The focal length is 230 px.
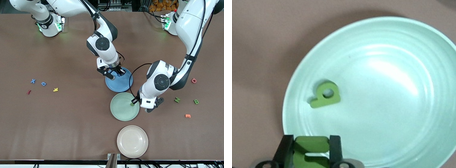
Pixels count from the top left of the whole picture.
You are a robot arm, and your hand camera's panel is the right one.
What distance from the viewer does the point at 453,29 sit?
0.252 m

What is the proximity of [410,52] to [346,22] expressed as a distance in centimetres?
7.2

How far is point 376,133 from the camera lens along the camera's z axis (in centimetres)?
27.2

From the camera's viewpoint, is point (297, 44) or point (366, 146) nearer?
point (297, 44)

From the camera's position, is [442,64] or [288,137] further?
[442,64]

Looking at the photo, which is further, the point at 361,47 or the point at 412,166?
the point at 412,166

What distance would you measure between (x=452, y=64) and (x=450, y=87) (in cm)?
2.8

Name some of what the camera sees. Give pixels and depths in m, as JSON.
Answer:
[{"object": "green letter", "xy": [310, 144], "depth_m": 0.149}, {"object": "green plate", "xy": [413, 101], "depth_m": 0.267}]

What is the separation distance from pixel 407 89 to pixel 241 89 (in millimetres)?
177

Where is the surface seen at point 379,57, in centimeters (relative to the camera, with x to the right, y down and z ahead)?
(3.6, -2.8, 24.2)

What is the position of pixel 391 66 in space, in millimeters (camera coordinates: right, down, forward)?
(50, -19, 249)

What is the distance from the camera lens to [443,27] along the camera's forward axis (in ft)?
0.819

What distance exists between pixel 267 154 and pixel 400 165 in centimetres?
15.4

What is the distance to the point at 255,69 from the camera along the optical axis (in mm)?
229

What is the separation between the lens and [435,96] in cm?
26.7

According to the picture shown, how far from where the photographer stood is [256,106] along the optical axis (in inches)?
9.56

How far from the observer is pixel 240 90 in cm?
23.4

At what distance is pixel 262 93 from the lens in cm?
23.9
